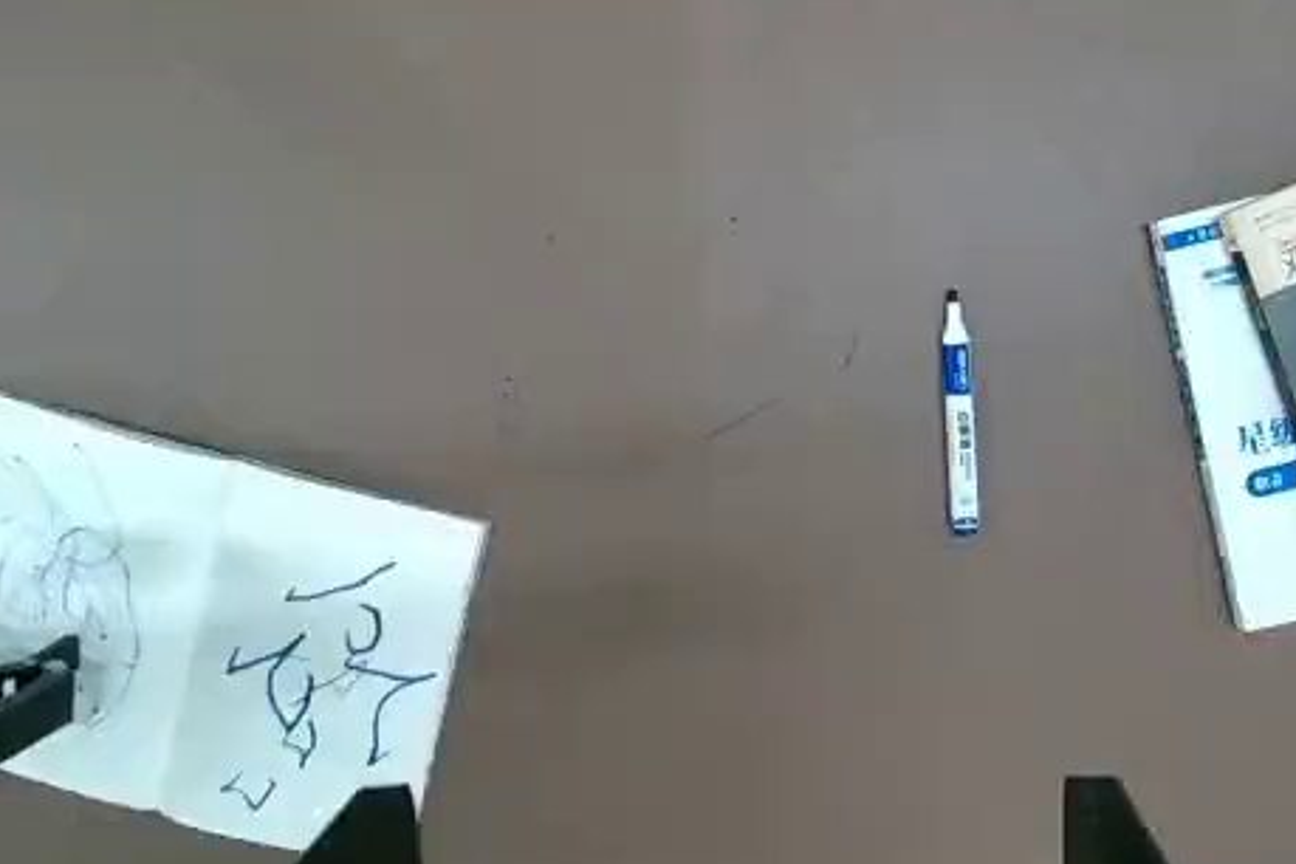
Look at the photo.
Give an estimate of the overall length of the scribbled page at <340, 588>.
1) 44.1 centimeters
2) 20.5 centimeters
2
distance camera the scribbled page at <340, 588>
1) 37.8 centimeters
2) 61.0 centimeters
2
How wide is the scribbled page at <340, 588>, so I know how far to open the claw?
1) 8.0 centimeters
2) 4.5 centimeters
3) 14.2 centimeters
3
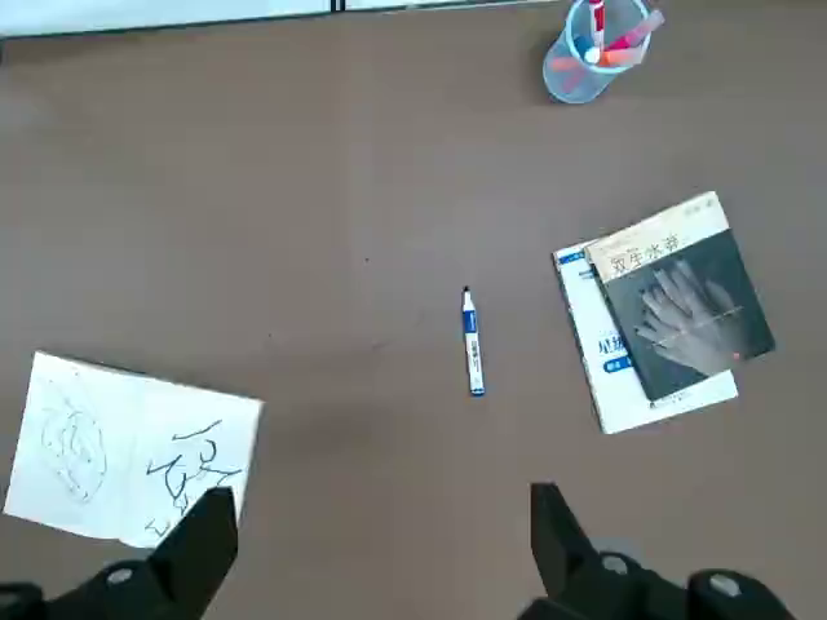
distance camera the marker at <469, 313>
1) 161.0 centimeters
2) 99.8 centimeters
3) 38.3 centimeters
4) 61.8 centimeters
4
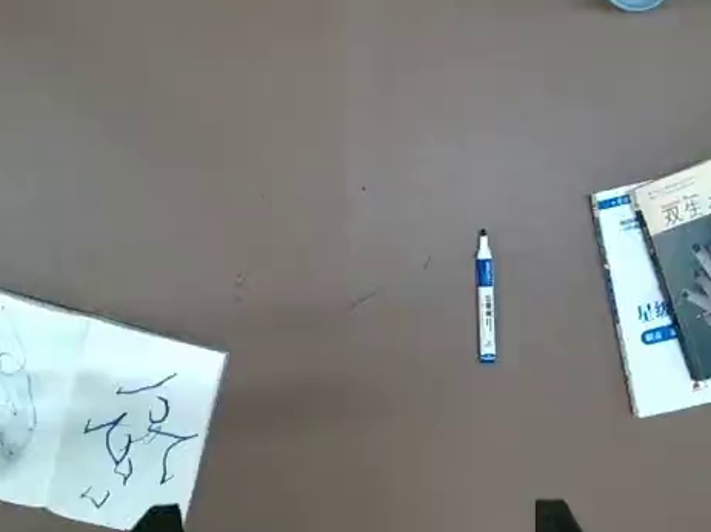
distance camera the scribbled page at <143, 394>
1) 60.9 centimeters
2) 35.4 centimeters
1
